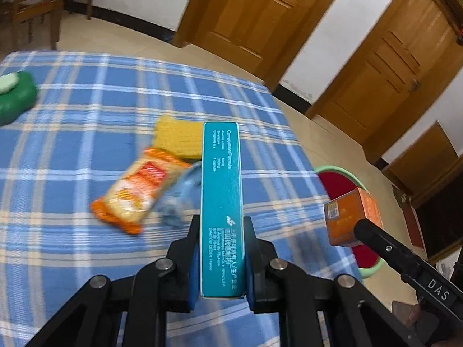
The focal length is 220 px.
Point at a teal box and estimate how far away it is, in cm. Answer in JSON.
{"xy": [222, 267], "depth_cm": 8.6}
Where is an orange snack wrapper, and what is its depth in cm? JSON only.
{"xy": [132, 196], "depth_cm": 17.9}
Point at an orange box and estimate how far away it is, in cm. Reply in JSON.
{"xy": [356, 206], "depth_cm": 17.0}
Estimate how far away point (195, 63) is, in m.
1.622
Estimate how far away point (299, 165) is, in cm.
34.4
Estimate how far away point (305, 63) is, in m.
1.554
